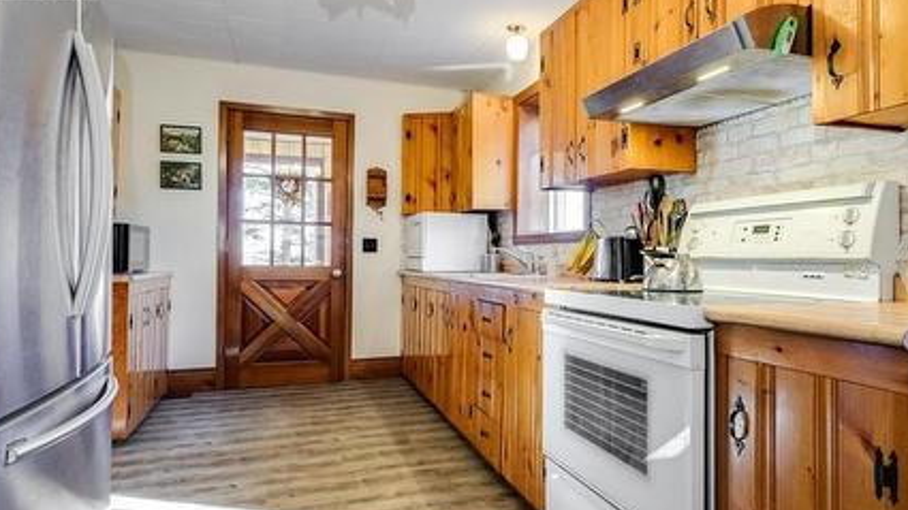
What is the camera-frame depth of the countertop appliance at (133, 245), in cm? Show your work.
Edge pixels: (129, 223), (129, 274)
Physical size across the view ≈ 29.4 cm
Size in the image = 274 - 223 = 51 px
Focal length ≈ 570 px
Distance from the camera = focal length * physical size / size in the image = 570 * 29.4 / 51 = 328.6 cm
